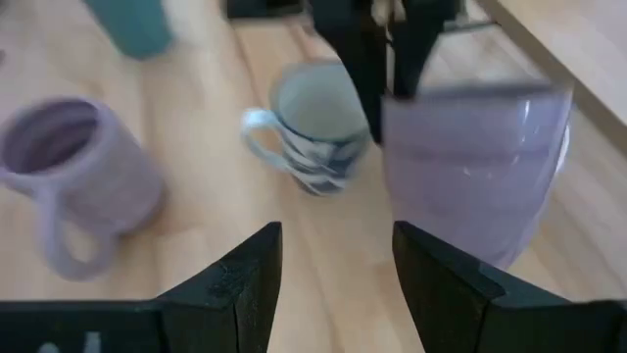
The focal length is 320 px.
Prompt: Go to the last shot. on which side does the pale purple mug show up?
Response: Left.

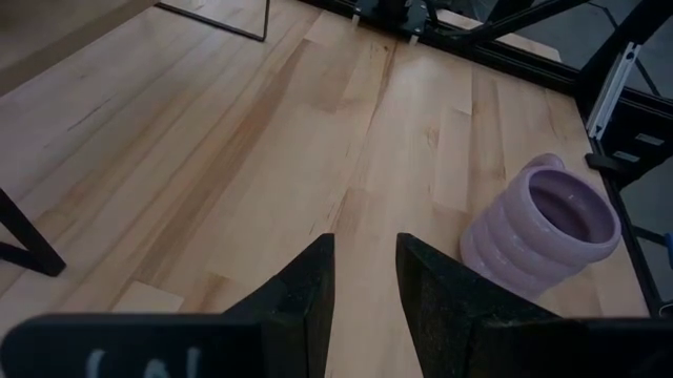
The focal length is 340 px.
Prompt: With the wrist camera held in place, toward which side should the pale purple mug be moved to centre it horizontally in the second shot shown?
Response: Left.

